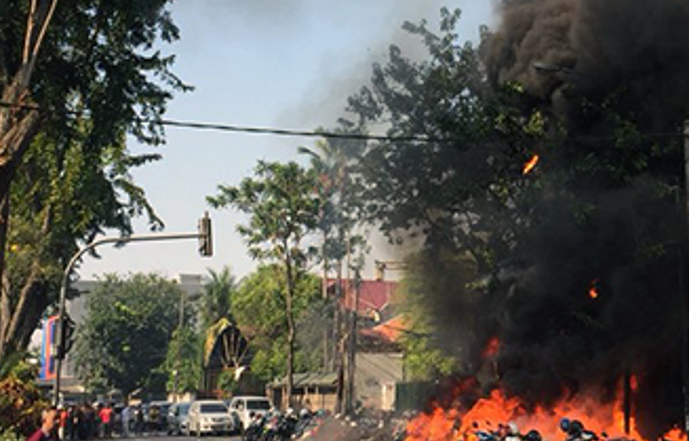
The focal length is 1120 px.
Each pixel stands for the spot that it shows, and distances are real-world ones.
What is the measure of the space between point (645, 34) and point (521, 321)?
24.2 ft

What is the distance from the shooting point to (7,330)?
37047 millimetres

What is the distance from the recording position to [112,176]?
39.2m

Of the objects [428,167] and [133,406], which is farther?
[133,406]

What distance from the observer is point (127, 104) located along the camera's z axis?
23.5 meters

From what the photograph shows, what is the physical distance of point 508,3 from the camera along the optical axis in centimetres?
2999

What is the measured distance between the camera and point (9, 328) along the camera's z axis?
37.1 m

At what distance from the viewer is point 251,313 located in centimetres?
7877

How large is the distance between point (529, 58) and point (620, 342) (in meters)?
7.28

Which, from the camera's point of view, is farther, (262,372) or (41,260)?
(262,372)

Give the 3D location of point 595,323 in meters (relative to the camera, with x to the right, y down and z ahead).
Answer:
(5.74, 2.37, 25.41)

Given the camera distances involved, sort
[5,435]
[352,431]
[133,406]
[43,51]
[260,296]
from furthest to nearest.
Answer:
[260,296], [133,406], [352,431], [43,51], [5,435]

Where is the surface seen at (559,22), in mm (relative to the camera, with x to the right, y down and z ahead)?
(5229, -4833, 26893)

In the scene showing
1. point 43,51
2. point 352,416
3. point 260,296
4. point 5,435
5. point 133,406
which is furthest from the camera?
point 260,296

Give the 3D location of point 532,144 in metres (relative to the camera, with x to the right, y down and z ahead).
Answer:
(4.47, -1.81, 26.49)

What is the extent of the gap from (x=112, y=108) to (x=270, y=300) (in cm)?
5165

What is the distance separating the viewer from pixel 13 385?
22.2m

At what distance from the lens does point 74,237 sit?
132 feet

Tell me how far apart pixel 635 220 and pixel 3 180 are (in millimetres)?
12863

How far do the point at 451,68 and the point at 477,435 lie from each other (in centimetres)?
1125

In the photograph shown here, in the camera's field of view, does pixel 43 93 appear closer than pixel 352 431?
Yes

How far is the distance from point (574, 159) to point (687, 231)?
4.32 metres

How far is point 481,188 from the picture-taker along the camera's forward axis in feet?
89.6
